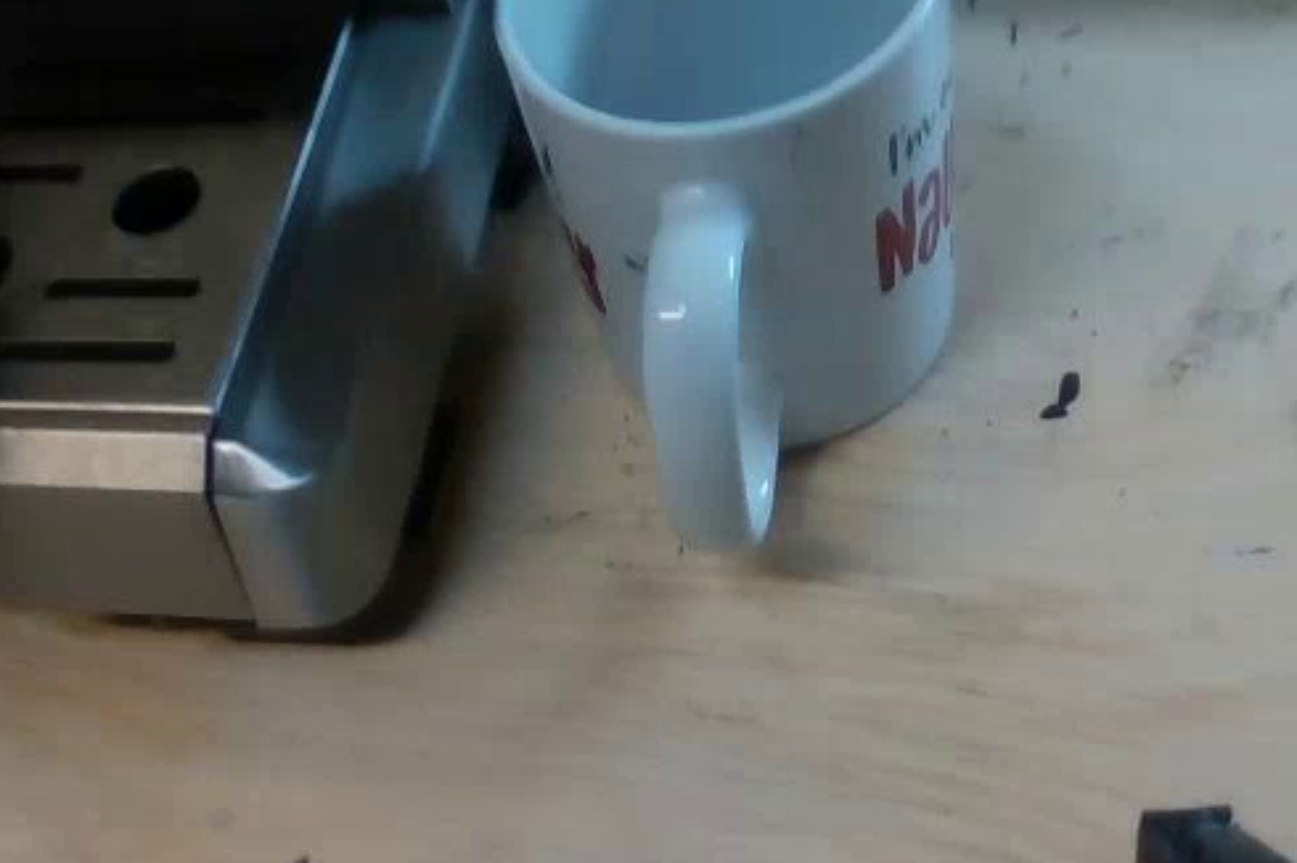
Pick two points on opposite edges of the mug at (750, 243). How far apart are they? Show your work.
Physical size ~ 7.8 cm
Endpoints: (567, 245), (954, 241)
Size in pixels = sqrt((954 - 567)**2 + (245 - 241)**2) = 387 px
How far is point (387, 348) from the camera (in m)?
0.324
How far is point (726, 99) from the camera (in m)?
0.349
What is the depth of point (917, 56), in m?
0.280
